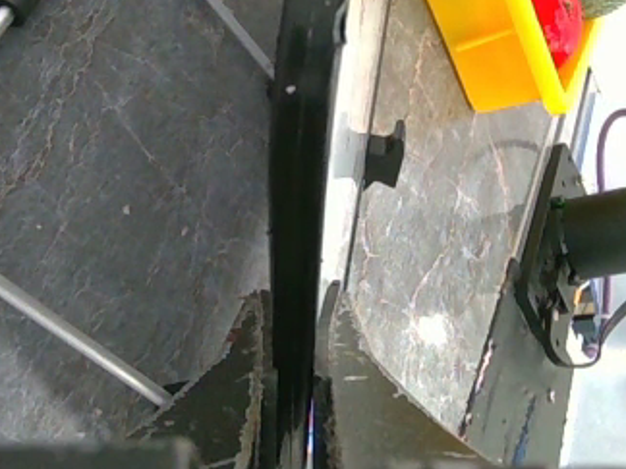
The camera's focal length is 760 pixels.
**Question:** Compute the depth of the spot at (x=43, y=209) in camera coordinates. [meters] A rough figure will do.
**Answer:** Roughly 0.22 m.

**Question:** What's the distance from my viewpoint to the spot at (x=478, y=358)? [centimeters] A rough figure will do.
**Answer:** Roughly 44 cm.

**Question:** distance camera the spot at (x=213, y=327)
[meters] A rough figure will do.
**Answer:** Roughly 0.27 m.

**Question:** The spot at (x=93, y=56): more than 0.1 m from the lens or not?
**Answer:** Yes.

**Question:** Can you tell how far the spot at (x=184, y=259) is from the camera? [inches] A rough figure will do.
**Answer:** Roughly 10 in.

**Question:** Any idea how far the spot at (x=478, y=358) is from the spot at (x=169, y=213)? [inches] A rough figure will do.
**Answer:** Roughly 10 in.

